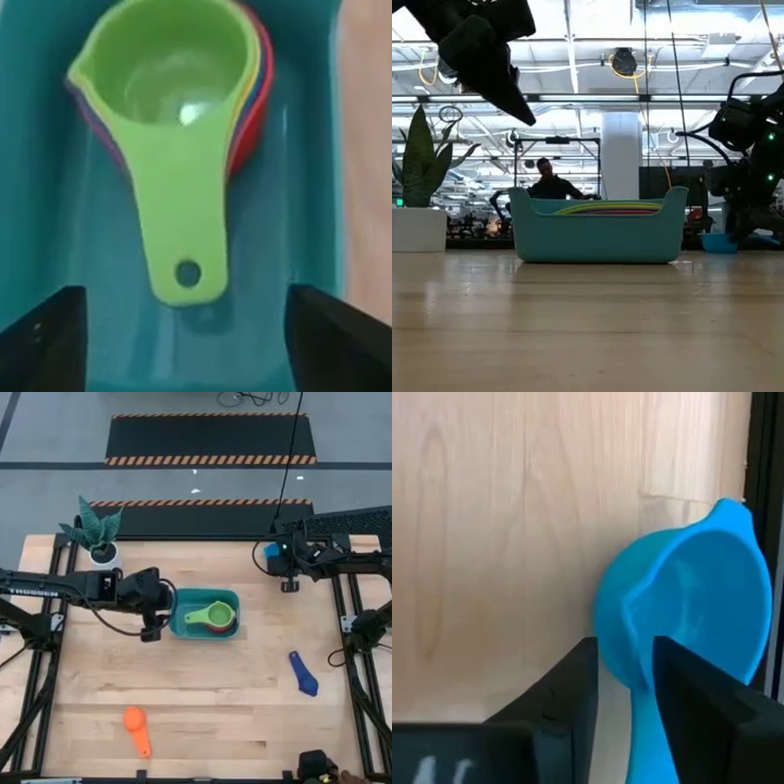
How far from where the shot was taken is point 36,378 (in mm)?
67

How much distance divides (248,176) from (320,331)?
0.196m

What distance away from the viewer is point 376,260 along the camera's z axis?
0.270m

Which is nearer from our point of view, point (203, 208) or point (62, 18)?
point (203, 208)

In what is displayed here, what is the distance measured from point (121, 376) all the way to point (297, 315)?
0.568 ft

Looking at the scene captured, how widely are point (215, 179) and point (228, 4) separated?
78 millimetres

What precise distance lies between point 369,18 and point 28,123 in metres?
0.184

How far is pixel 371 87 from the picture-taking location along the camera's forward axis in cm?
30.0

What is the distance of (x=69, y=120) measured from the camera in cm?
29.3

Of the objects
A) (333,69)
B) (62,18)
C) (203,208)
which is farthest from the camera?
(62,18)

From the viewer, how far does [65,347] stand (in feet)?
0.259

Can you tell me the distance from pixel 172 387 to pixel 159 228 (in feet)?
0.263

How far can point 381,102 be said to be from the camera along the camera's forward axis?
29.7cm

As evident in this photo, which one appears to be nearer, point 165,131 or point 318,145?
point 165,131

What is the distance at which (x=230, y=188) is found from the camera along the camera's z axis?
0.288 metres

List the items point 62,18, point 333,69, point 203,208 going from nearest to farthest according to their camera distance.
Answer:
point 203,208 → point 333,69 → point 62,18

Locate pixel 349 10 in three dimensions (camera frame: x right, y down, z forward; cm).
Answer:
(8.0, -9.8, 31.7)

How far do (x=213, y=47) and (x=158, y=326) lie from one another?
128mm

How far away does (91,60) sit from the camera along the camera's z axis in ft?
0.816

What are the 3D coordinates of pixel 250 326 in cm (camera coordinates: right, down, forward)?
(2.4, 5.8, 26.4)

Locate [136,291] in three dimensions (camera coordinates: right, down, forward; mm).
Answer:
(-29, 45, 275)

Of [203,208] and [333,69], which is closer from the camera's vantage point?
[203,208]

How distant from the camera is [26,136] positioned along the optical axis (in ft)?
0.836
